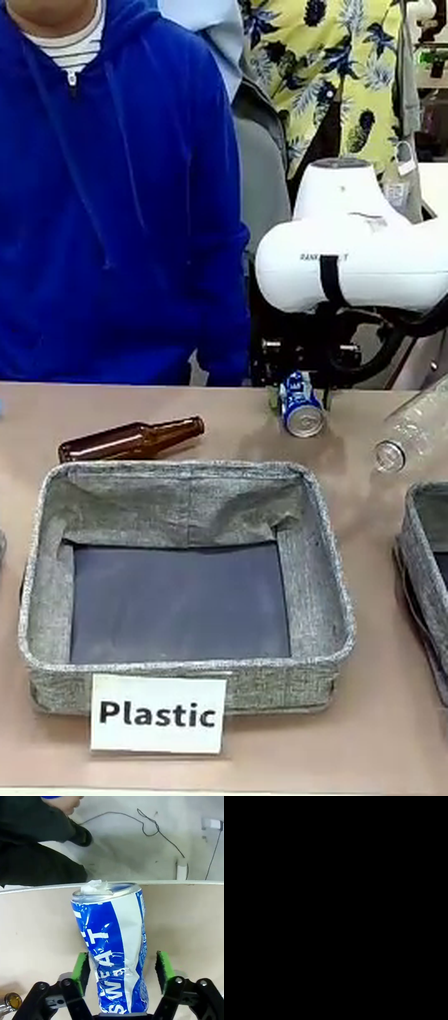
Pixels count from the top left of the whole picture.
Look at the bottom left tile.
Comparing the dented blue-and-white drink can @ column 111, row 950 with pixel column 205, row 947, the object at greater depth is pixel column 205, row 947.
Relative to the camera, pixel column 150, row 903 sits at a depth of 151 mm.
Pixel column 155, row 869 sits 918 mm from the camera.
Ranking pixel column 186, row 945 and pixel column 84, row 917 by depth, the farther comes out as pixel column 186, row 945.
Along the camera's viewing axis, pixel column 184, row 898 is 147 mm out.
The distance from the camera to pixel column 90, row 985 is 188 mm.
